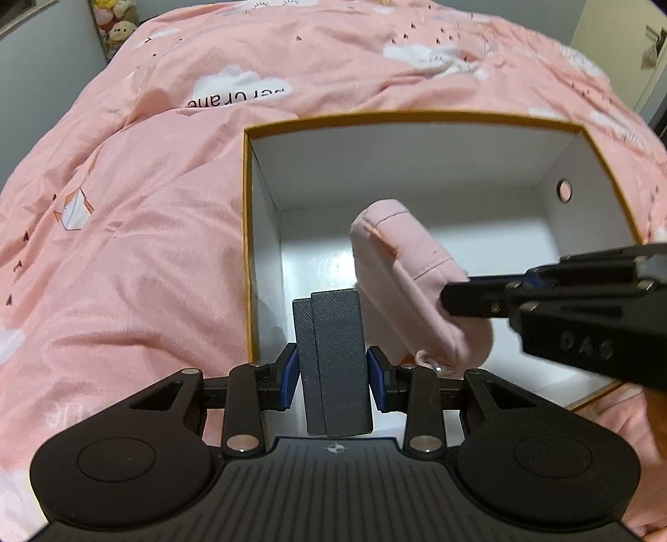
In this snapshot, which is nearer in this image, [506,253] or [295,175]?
[295,175]

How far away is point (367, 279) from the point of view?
210 millimetres

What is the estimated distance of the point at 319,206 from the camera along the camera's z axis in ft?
0.971

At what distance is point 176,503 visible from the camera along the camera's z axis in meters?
0.039

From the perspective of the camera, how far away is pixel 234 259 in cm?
21.8

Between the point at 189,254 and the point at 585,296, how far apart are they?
8.92 inches

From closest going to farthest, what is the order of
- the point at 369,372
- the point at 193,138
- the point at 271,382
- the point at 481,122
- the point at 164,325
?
the point at 271,382
the point at 369,372
the point at 164,325
the point at 481,122
the point at 193,138

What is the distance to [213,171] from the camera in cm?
25.1

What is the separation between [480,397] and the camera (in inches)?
2.92

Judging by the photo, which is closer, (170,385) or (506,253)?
(170,385)

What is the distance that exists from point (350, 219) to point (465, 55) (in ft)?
1.739

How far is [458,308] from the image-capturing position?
15.2cm

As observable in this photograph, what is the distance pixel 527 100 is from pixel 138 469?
707mm

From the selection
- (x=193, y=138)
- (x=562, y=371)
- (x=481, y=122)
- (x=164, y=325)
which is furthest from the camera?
(x=193, y=138)

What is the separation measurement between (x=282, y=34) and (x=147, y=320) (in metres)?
0.456

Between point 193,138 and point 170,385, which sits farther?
point 193,138

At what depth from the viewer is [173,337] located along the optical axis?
0.575ft

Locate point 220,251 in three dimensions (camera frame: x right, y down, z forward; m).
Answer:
(-0.083, -0.020, 0.214)

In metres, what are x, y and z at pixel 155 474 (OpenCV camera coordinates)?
(-0.035, 0.038, 0.044)

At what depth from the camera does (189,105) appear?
0.347 m

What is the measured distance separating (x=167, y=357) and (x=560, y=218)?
377 millimetres

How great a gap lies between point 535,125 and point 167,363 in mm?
327

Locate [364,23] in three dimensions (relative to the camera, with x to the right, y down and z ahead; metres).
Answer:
(0.057, -0.501, 0.458)
